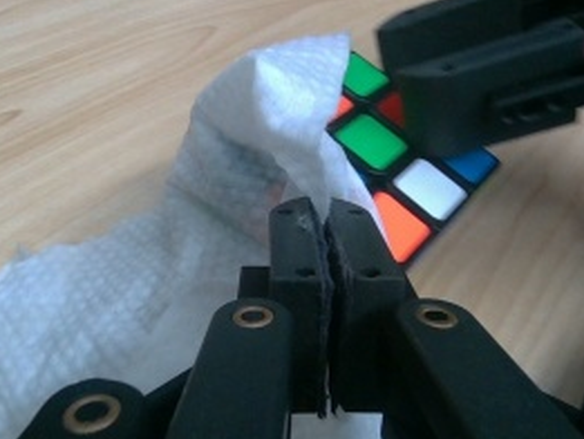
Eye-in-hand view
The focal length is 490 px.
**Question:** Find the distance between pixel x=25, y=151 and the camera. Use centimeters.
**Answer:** Depth: 16.5 cm.

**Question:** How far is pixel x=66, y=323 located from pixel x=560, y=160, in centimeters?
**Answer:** Looks like 22.6 cm.

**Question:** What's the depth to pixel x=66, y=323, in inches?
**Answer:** 5.1 in, roughly.

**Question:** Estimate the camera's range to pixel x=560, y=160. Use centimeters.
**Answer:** Roughly 23.8 cm.

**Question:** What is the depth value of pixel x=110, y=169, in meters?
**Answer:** The camera is 0.169 m from pixel x=110, y=169.

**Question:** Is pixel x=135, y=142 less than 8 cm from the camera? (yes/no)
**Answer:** No.

